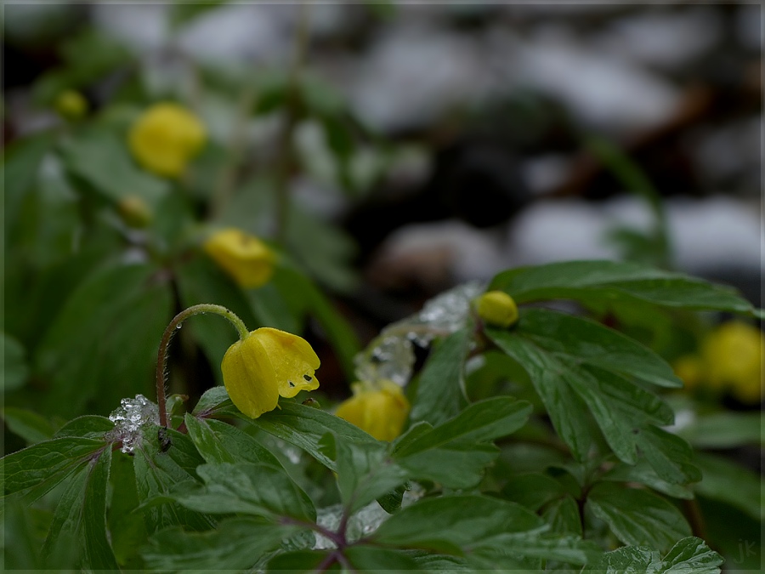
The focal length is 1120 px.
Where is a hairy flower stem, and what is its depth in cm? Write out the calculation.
Location: (169, 338)
Opposite edges: (160, 423), (215, 304)
Size in pixels = sqrt((215 - 160)^2 + (423 - 304)^2) = 131 px
Real size: about 1.7 cm
Depth = focal length * real size / size in pixels = 1120 * 1.7 / 131 = 14.5 cm
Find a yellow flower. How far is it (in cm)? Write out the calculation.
Location: (268, 370)
Opposite edges: (226, 387), (313, 350)
Size in pixels = sqrt((313 - 226)^2 + (387 - 350)^2) = 95 px
Real size: about 1.2 cm
Depth = focal length * real size / size in pixels = 1120 * 1.2 / 95 = 14.1 cm
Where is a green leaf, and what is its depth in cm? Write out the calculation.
Location: (616, 286)
Opposite edges: (494, 278), (754, 309)
Size in pixels = sqrt((754 - 494)^2 + (309 - 278)^2) = 262 px
Real size: about 4.1 cm
Depth = focal length * real size / size in pixels = 1120 * 4.1 / 262 = 17.5 cm
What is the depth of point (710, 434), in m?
0.20
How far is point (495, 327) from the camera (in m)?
0.17
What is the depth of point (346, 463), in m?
0.13
